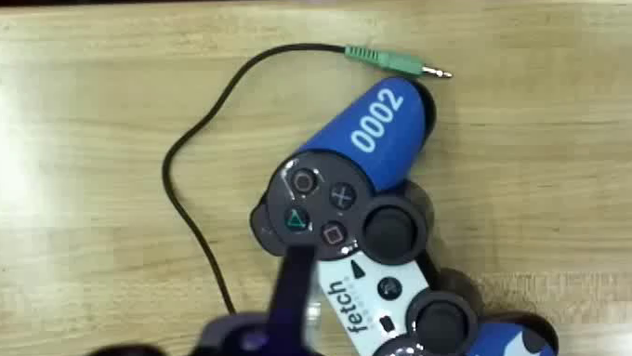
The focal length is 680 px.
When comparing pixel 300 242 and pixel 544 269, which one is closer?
pixel 300 242

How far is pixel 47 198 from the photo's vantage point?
34.8 centimetres

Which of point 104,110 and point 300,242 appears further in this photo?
point 104,110

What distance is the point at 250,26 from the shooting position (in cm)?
32.4

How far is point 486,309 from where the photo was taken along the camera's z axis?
0.324 meters

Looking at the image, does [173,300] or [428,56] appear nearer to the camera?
[428,56]

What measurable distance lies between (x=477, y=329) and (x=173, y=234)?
156 millimetres

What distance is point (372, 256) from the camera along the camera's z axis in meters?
0.280

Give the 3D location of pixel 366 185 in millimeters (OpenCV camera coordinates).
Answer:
(21, 3, 277)

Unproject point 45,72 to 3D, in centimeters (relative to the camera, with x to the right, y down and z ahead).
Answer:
(-12.7, -5.0, 34.0)

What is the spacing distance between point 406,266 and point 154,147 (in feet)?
0.452

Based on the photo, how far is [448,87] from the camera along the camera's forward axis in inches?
12.38

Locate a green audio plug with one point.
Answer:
(386, 59)

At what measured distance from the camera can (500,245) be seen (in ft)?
1.051

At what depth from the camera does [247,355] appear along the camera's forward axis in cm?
10.9

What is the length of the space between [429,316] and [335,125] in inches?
3.51

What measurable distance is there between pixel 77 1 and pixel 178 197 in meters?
1.051

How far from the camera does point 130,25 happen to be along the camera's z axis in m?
0.331
